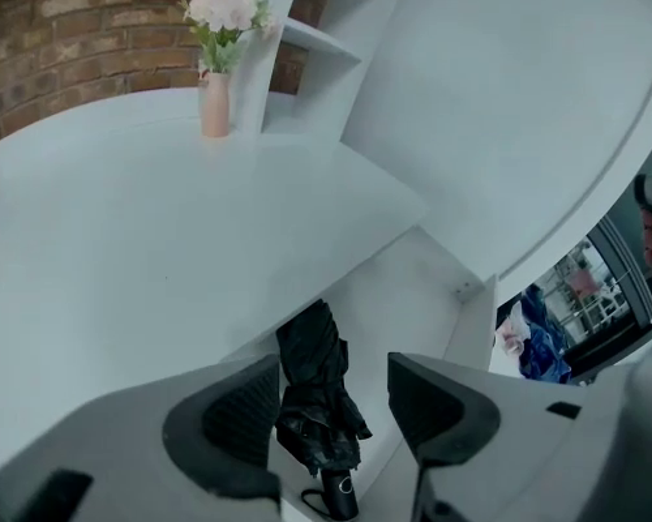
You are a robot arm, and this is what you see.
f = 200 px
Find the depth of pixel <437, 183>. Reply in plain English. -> The picture puts pixel <437, 183> at a depth of 70.5 centimetres.
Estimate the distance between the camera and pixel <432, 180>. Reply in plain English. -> In camera coordinates, pixel <432, 180> has a depth of 71.6 centimetres.
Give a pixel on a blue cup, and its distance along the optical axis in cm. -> I don't see a blue cup.
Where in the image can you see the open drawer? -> <400, 282>
